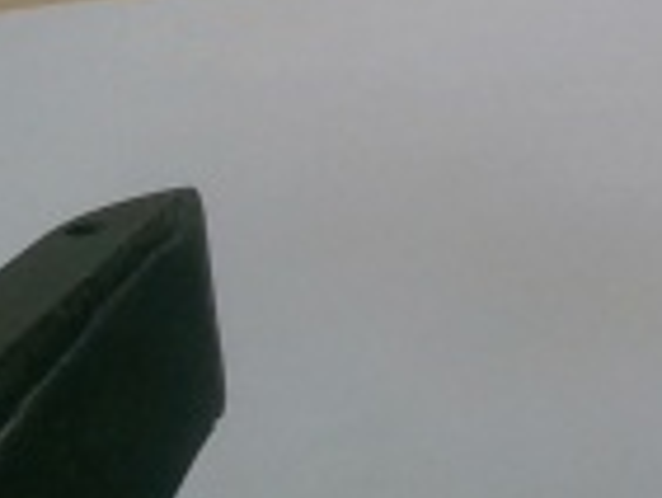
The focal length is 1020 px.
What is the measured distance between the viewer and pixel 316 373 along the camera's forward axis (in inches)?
9.22

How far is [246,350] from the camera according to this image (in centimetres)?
24.4

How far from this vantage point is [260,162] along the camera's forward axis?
12.35 inches

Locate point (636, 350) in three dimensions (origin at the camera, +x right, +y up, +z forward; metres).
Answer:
(0.069, -0.023, 0.225)

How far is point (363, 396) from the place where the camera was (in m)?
0.226

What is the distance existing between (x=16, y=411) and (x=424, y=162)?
240 millimetres

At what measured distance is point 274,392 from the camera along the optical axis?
9.11 inches

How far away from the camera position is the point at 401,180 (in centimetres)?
29.6

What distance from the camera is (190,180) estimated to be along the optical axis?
0.308 m

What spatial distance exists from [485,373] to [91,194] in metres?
0.135

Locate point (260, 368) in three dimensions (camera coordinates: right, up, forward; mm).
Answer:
(-14, -26, 239)

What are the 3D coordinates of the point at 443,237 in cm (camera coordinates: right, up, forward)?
(3.0, 0.3, 27.2)

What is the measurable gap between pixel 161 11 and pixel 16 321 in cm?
35.1

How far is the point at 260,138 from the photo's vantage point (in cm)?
32.4

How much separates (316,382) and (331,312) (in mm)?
24

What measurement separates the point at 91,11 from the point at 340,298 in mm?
213

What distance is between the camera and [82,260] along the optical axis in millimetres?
85
